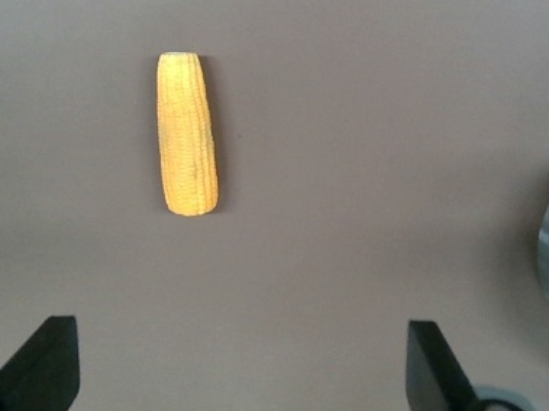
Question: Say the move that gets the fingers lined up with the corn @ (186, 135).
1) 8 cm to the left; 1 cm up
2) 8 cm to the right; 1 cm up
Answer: 1

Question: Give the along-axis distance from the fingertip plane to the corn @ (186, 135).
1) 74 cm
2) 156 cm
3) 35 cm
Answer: 3

